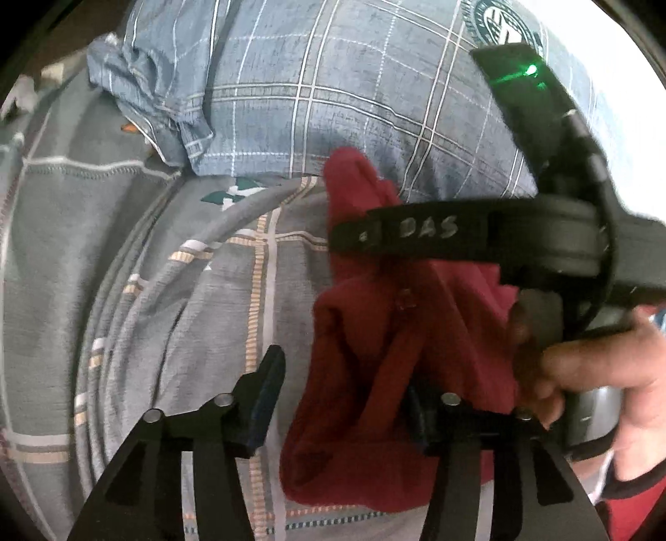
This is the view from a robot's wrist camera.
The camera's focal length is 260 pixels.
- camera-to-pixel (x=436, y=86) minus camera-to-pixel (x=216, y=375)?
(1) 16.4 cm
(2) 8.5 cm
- 2
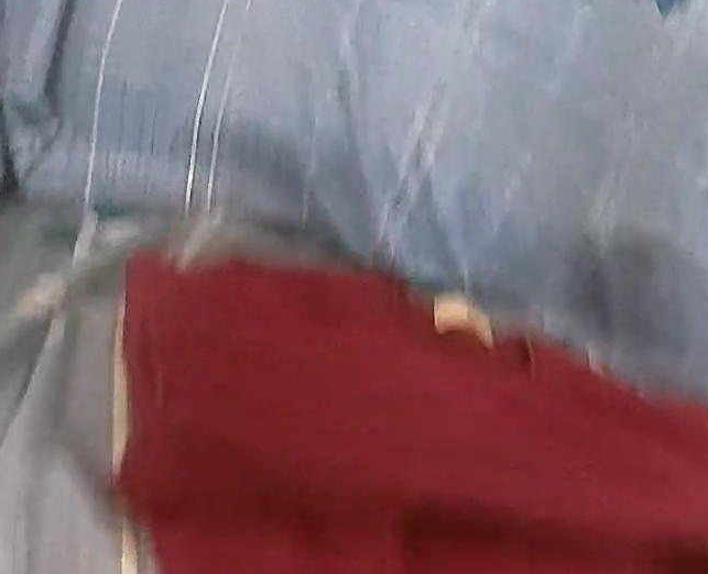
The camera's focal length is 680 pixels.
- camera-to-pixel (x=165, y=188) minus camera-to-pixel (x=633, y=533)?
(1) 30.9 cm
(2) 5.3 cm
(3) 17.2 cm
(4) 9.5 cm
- 3
